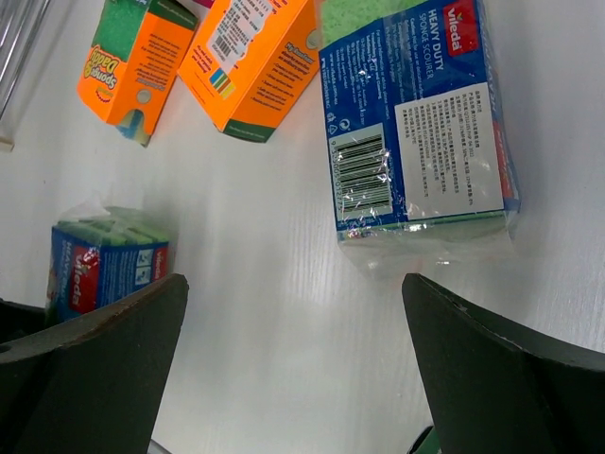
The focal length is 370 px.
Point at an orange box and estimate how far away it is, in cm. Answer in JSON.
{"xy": [249, 65], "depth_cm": 23.0}
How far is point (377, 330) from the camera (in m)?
0.228
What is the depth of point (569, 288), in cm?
17.5
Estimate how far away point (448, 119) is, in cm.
14.7
